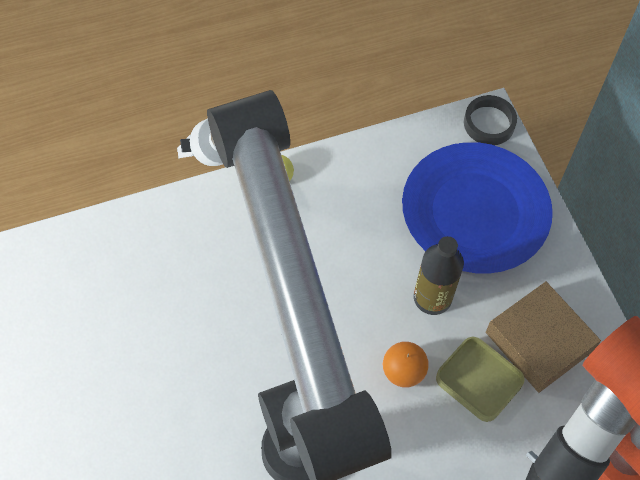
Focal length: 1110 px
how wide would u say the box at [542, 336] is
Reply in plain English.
0.4 feet
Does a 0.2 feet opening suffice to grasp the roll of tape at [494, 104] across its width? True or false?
false
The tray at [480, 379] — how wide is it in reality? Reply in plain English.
Roughly 0.4 feet.
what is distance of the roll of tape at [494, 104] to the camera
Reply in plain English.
Around 6.7 feet.
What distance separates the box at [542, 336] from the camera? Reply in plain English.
Close to 5.9 feet.
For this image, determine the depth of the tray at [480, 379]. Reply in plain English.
Roughly 5.9 feet from the viewpoint.
